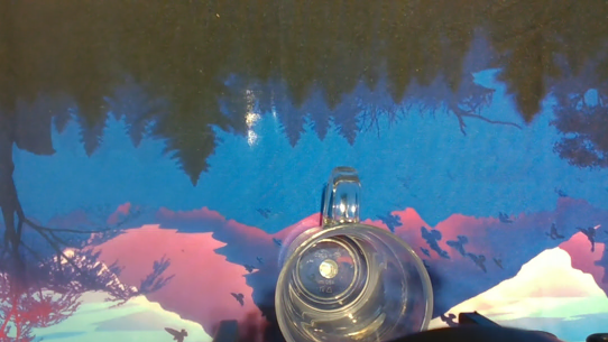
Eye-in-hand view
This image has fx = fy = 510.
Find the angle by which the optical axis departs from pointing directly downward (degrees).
~5°
